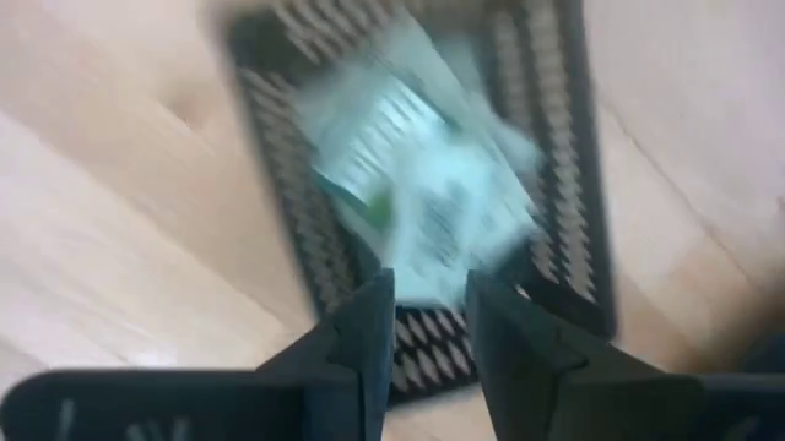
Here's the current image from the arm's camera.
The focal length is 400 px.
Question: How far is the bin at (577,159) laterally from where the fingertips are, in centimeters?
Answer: 5.7 cm to the right.

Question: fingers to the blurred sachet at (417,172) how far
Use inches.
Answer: 2.0 in.

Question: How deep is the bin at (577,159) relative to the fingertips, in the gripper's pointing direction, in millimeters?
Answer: 47 mm.

